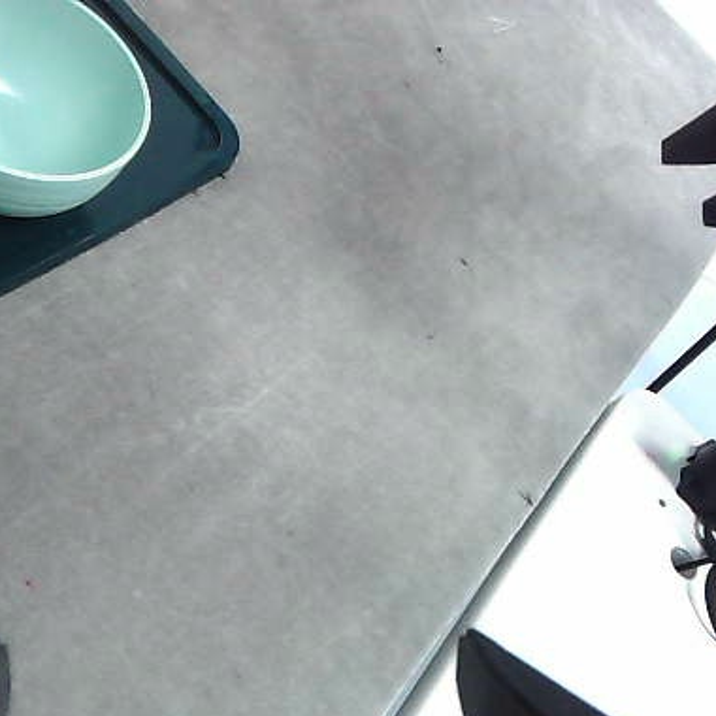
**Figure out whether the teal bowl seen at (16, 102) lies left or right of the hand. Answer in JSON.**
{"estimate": "left"}

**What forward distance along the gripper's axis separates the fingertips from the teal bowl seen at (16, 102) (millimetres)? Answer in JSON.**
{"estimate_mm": 361}

